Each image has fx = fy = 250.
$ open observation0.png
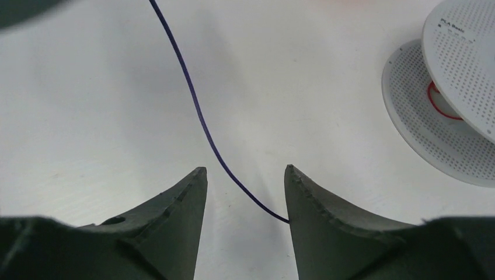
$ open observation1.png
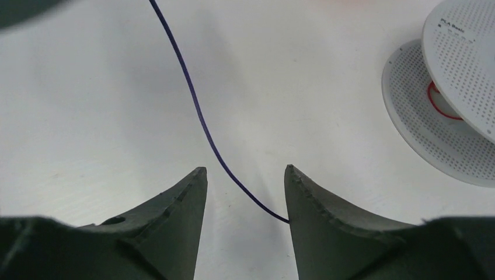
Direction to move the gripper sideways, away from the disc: left.
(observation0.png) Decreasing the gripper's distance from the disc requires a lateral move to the right.
